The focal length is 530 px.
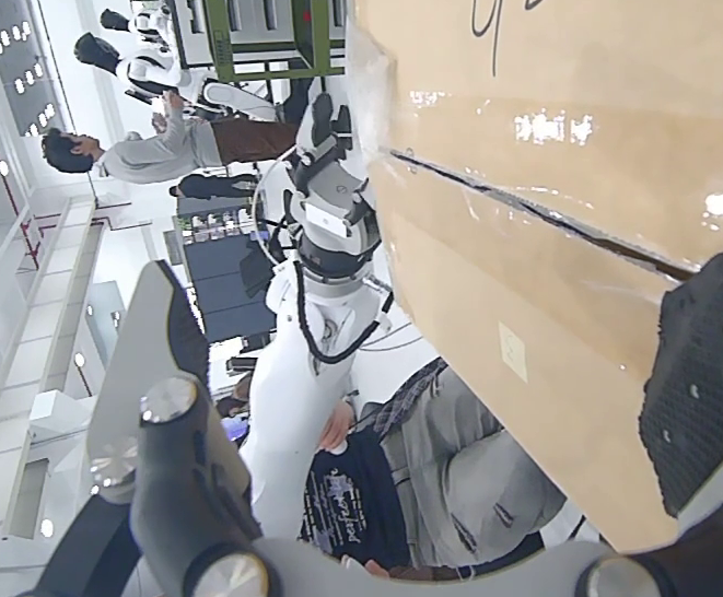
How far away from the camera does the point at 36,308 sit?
7.249 metres

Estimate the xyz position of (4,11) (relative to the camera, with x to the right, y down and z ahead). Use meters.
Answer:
(-4.236, -3.369, 6.307)

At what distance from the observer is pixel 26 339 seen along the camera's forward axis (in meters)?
7.281

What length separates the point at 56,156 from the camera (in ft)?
10.121

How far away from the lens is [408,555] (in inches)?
43.44

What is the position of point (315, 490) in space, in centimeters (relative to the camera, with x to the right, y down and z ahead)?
(-9.1, 37.5, 109.7)

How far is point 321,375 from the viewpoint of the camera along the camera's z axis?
535 mm

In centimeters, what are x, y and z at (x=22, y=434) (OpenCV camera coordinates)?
(-422.2, 168.0, 732.1)

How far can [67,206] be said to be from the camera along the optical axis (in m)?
7.257

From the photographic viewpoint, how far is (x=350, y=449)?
116.8 cm

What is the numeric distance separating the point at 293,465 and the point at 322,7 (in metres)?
1.517

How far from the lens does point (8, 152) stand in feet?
22.753

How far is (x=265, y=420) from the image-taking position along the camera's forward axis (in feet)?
1.867
